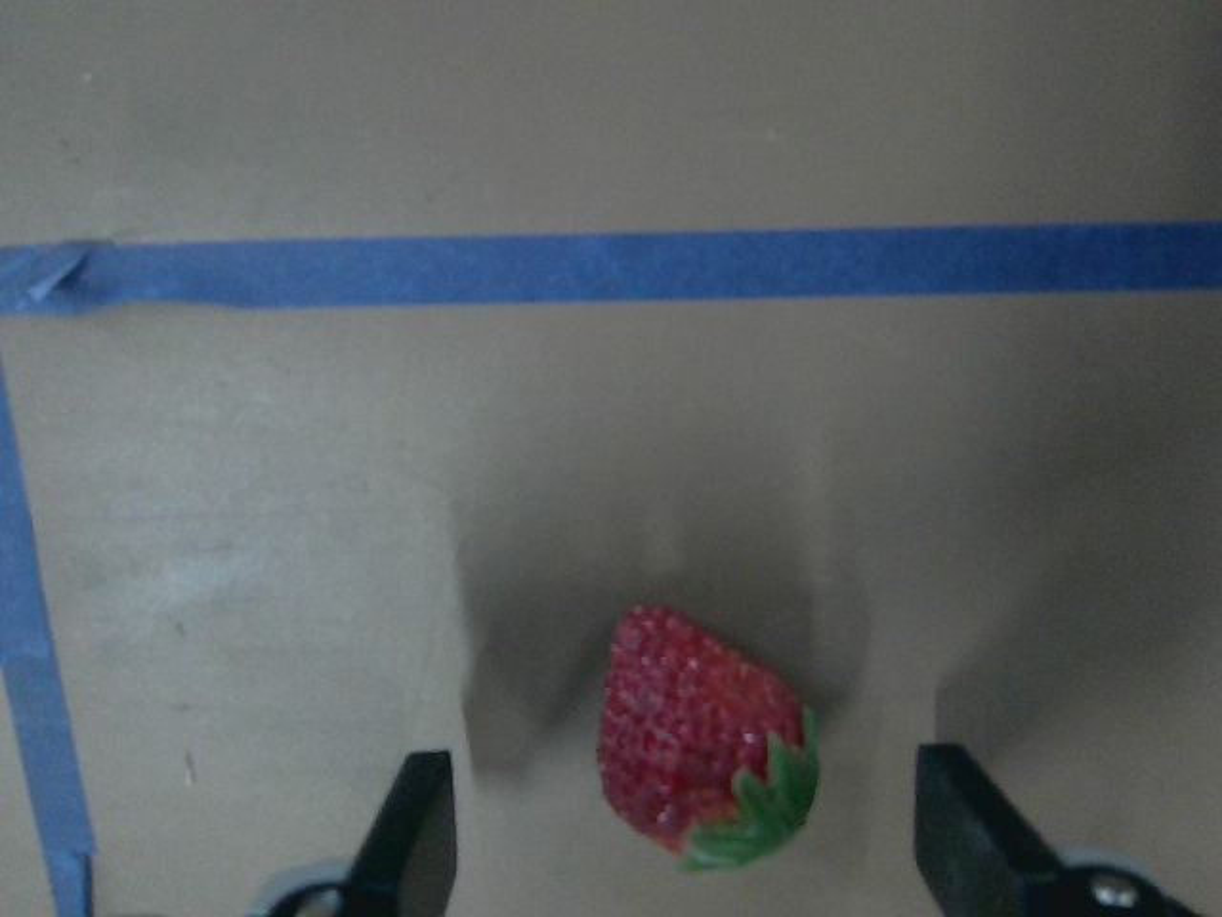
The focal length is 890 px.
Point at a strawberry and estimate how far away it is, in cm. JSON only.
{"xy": [707, 740], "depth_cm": 12.4}
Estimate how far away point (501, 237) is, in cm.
13.2
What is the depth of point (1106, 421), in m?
0.139
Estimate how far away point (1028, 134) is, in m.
0.128
